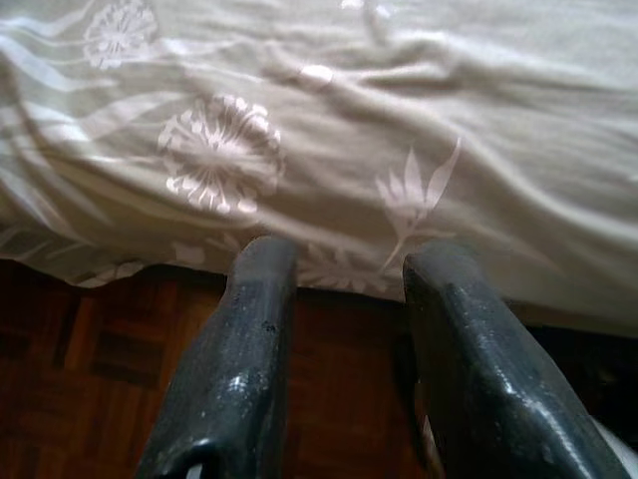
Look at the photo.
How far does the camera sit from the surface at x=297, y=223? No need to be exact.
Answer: 0.26 meters
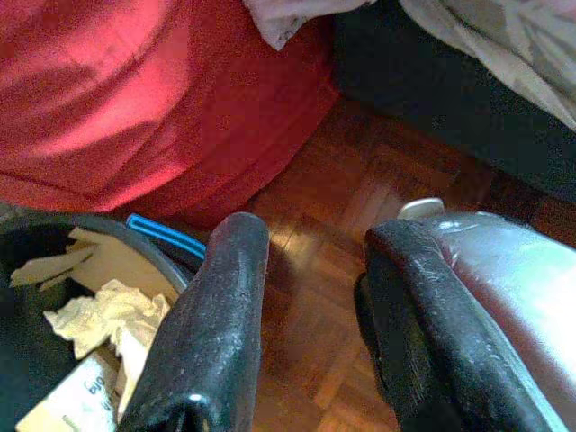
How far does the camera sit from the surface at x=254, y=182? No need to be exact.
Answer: 0.50 meters
